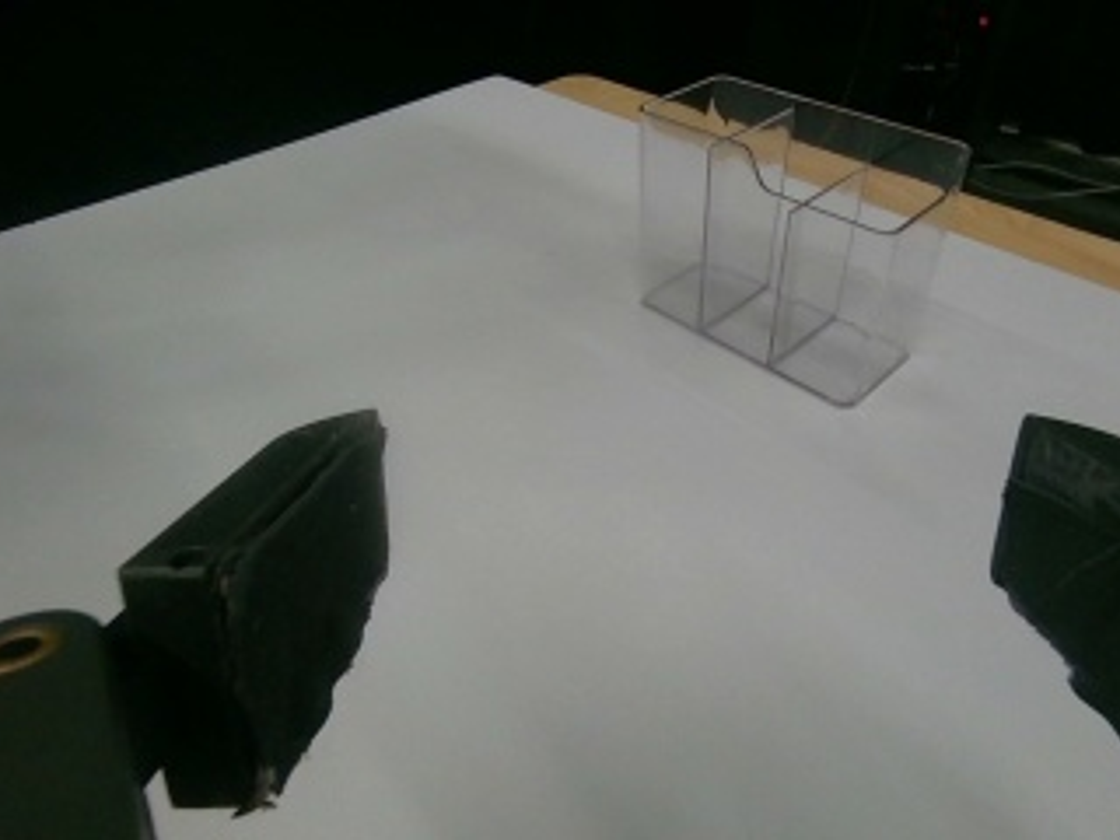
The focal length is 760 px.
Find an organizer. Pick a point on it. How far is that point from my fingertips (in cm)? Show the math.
Where the fingertips would meet: at (674, 477), depth ≈ 11.2 cm
Organizer: at (834, 222), depth ≈ 28.7 cm
Forward = object depth - fingertip depth = 28.7 - 11.2 = 17.5 cm
Right of the fingertips ≈ 7.5 cm
Down from the fingertips ≈ -8.4 cm
Total distance = sqrt(forward^2 + right^2 + down^2) = sqrt(17.5^2 + 7.5^2 + (-8.4)^2) = 20.8 cm
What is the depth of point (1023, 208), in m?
1.708
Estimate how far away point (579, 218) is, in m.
0.464
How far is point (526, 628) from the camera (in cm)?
25.6
